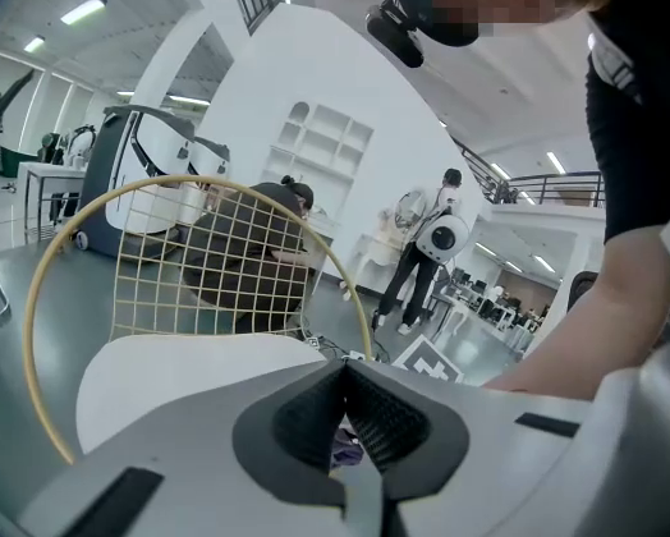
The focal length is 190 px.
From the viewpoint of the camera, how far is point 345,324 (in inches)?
64.51

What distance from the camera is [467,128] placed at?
504.2cm

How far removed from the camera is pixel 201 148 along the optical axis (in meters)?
1.439

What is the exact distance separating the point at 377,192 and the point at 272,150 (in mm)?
1304

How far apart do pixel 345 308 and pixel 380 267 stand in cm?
79.4

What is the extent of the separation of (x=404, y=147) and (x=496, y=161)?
625.6cm

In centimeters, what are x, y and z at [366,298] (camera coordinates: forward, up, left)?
(239.8, -38.0, -39.2)

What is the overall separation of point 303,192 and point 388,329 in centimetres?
146.4

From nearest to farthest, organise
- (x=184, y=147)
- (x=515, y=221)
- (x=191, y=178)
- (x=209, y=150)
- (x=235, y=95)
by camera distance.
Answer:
(x=191, y=178), (x=184, y=147), (x=209, y=150), (x=235, y=95), (x=515, y=221)

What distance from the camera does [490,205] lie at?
3.926 m

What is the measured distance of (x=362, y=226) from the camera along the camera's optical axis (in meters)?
2.278

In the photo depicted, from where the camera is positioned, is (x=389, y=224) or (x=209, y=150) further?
(x=389, y=224)

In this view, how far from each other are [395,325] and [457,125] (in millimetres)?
7605

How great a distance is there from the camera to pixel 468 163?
3852 mm

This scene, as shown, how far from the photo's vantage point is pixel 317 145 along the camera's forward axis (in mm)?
1966

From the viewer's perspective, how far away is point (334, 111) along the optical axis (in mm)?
1801

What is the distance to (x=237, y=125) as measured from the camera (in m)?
1.825

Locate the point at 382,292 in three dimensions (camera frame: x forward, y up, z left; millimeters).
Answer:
(2517, -317, -636)

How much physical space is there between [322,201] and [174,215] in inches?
58.87

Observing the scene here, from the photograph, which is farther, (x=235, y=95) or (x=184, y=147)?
(x=235, y=95)

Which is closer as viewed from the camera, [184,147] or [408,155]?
[184,147]

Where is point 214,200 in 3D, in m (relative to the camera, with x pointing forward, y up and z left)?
(1.556, 0.617, 1.104)

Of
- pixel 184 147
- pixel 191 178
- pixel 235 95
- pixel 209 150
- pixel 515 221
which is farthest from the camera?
pixel 515 221
